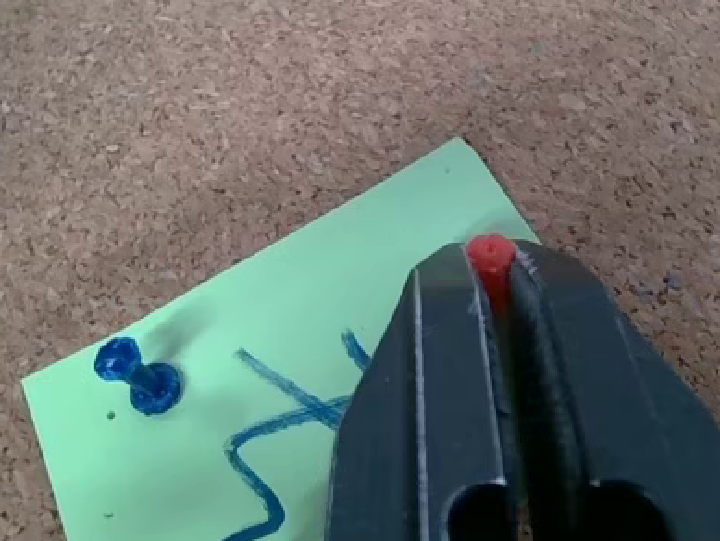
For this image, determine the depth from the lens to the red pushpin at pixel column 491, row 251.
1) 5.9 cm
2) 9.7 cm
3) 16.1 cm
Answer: 2
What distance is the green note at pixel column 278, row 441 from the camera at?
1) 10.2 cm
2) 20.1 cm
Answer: 1
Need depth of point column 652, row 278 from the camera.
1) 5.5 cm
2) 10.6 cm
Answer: 2
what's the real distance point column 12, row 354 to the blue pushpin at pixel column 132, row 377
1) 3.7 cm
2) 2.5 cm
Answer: 2
